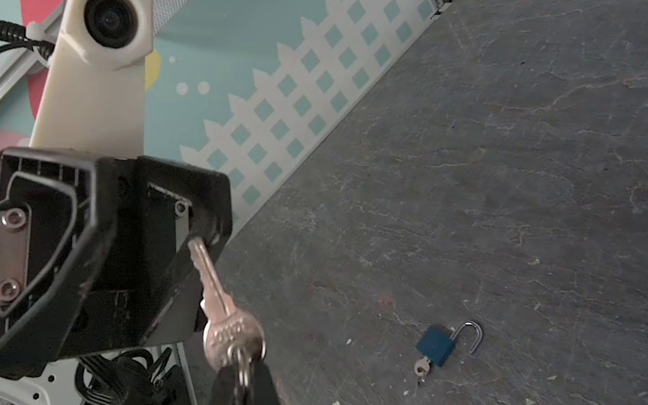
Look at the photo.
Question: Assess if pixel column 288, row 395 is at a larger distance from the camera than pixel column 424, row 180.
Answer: no

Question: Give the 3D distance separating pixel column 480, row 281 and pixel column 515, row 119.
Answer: 0.197 metres

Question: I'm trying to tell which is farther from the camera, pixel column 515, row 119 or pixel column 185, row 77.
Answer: pixel column 185, row 77

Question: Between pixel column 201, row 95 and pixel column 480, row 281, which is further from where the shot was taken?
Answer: pixel column 201, row 95

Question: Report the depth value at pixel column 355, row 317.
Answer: 0.481 metres

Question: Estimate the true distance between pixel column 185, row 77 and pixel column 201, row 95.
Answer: 0.041 metres

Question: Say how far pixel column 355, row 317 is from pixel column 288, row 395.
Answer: 0.108 metres

